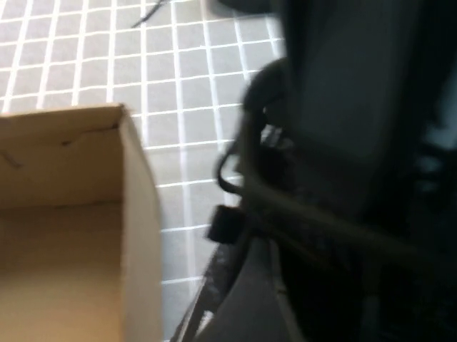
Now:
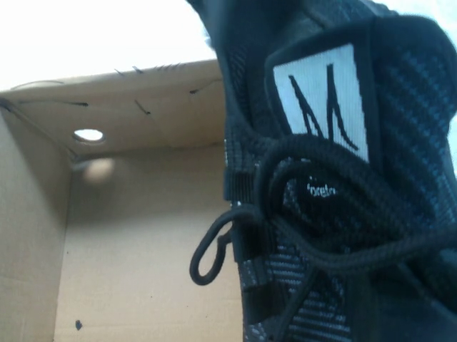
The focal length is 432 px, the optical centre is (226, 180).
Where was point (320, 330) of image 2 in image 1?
out of view
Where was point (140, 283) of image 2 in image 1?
out of view
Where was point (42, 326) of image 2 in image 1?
out of view
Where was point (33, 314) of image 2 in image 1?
out of view
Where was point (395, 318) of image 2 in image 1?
on the gripper
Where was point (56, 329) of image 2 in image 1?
out of view
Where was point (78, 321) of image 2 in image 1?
out of view
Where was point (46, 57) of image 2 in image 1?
out of view
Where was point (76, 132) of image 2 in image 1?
out of view
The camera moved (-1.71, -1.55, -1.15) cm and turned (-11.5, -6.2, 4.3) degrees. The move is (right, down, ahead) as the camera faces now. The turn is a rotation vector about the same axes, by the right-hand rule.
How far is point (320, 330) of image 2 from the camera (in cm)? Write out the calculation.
Same point in image 1: out of view, so can't triangulate
Depth ~ 10.3 cm
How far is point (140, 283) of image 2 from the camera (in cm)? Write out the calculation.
Same point in image 1: out of view, so can't triangulate
Depth ~ 37.6 cm
